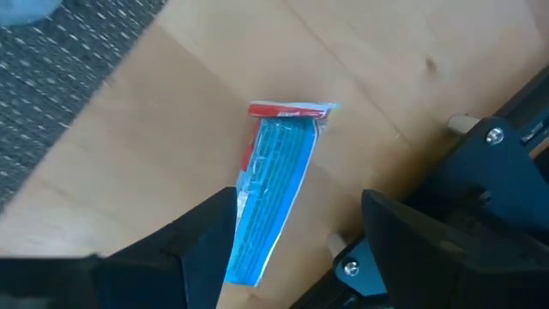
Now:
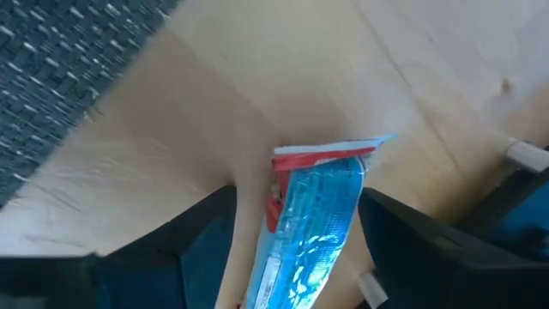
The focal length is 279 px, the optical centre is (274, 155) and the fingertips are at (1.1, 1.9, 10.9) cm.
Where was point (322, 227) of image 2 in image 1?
[281, 169]
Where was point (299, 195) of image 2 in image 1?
[265, 138]
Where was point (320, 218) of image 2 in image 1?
[280, 160]
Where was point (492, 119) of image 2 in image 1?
[426, 94]
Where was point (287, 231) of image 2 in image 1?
[255, 169]
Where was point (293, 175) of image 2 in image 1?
[262, 122]
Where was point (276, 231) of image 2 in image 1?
[247, 168]
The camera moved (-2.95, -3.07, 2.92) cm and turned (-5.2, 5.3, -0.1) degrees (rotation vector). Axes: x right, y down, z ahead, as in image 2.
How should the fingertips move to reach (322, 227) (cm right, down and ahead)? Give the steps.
Match in image 1: (281, 169)
Lens distortion: small
Corrected for the turn = (281, 169) rotated by (5.2, -5.3, 0.1) degrees = (255, 144)
Parallax in y = 144 - 227 = -83 px
Pixels from centre = 144 - 155 = -11 px
Depth = (focal length * move down - pixels from centre * move ahead) / parallax = (279 * (-3.07) - (-11) * 2.92) / (-83) = (-856.53 - (-32.12)) / (-83) = -824.41 / (-83) = 9.9 cm
Right of the camera = (x - centre x) * depth / focal length = (322 - 274) * 9.9 / 279 = 1.7 cm
Down from the camera = (y - centre y) * depth / focal length = (227 - 155) * 9.9 / 279 = 2.6 cm
Offset = (right, down, depth) - fingertips = (1.7, 2.6, 9.9) - (1.1, 1.9, 10.9) = (0.6, 0.7, -1.0) cm
Would the fingertips close on that exact spot? yes
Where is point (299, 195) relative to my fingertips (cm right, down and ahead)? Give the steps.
Match in image 1: (265, 138)
Lens distortion: small
Corrected for the turn = (265, 138) rotated by (5.2, -5.3, 0.1) degrees = (239, 112)
Parallax in y = 112 - 195 = -83 px
Pixels from centre = 112 - 155 = -43 px
Depth = (focal length * move down - pixels from centre * move ahead) / parallax = (279 * (-3.07) - (-43) * 2.92) / (-83) = (-856.53 - (-125.56)) / (-83) = -730.97 / (-83) = 8.8 cm
Right of the camera = (x - centre x) * depth / focal length = (299 - 274) * 8.8 / 279 = 0.8 cm
Down from the camera = (y - centre y) * depth / focal length = (195 - 155) * 8.8 / 279 = 1.3 cm
Offset = (right, down, depth) - fingertips = (0.8, 1.3, 8.8) - (1.1, 1.9, 10.9) = (-0.3, -0.6, -2.1) cm
Would the fingertips close on that exact spot? maybe
